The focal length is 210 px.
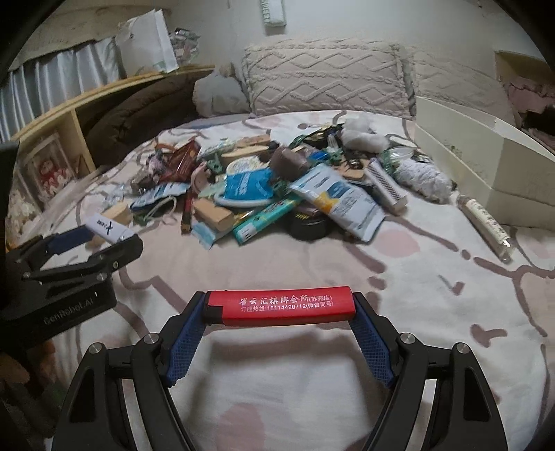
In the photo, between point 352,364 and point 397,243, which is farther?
point 397,243

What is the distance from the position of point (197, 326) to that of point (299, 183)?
15.8cm

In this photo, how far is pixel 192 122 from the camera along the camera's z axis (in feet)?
2.71

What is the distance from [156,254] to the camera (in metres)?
0.20

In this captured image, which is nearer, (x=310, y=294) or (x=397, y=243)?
(x=310, y=294)

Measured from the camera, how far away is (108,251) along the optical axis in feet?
0.36

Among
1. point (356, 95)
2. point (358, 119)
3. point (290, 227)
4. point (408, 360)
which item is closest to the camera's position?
point (408, 360)

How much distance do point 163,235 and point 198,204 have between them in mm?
56

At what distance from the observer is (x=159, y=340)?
2.53 inches

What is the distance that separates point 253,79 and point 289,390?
93.6 cm

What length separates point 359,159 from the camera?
0.928 ft

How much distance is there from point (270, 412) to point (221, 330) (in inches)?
2.47

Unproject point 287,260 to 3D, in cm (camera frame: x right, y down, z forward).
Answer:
(0.6, 1.8, 17.5)

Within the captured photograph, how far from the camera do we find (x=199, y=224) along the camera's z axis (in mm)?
228

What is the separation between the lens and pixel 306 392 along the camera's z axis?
9.0 centimetres

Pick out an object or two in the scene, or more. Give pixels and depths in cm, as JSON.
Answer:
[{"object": "white lighter", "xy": [108, 227], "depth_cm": 14.2}, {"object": "red lighter", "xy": [284, 305], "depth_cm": 9.6}]

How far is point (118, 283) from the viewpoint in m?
0.17

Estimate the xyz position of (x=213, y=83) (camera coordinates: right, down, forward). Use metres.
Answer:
(-0.295, -0.697, 0.744)
